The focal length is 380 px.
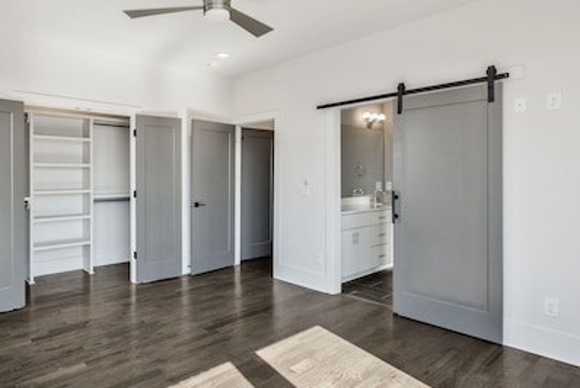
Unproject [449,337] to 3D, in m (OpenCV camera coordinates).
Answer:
(1.26, 1.18, 3.46)

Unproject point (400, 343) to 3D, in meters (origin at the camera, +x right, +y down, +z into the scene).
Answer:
(0.83, 1.18, 3.27)

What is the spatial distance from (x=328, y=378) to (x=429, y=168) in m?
2.04

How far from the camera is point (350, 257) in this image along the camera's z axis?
4807 mm

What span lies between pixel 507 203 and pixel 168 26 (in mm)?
3291

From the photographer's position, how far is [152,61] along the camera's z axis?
14.6ft

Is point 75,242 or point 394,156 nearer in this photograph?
point 394,156

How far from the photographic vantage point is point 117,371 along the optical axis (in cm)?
245

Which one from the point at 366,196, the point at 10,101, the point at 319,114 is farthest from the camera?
the point at 366,196

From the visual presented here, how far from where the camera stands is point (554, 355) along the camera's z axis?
3.19 metres

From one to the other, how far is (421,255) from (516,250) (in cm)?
72

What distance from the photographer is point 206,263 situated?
16.9 ft

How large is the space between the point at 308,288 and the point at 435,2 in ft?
10.4

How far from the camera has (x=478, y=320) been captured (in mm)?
3471

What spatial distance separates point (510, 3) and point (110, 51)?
12.7ft

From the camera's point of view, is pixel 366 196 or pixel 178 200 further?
pixel 366 196

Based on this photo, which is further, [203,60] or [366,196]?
[366,196]

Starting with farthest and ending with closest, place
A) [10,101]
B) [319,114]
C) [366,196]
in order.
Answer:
[366,196], [319,114], [10,101]

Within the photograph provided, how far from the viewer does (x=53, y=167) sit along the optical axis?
14.3 ft

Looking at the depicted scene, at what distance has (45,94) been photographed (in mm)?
3554

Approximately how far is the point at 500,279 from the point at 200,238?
332 cm

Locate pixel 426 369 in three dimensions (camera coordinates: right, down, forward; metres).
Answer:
(0.89, 1.20, 2.86)

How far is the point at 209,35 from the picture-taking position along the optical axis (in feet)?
12.2
